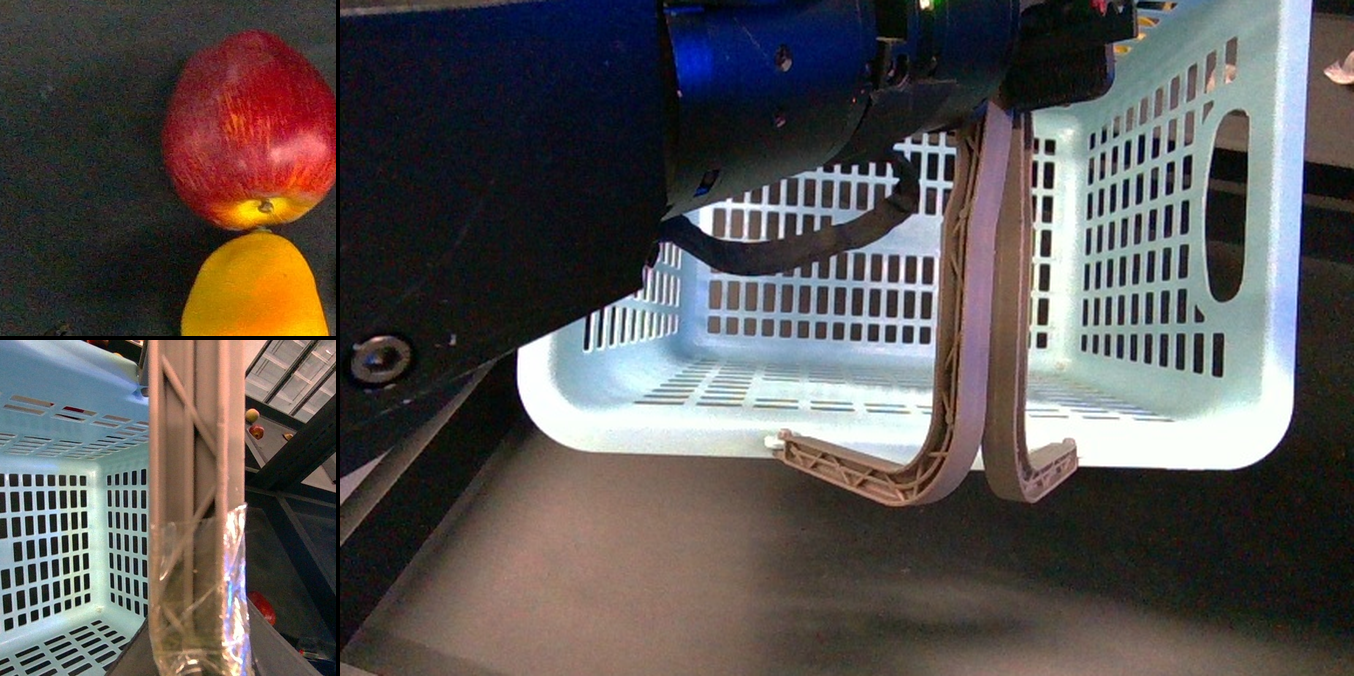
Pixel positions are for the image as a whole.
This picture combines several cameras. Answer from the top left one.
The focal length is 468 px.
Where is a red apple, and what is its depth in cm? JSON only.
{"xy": [253, 130], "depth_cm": 16.9}
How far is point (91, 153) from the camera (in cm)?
23.2
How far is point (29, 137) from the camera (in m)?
0.232
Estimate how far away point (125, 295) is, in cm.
21.6
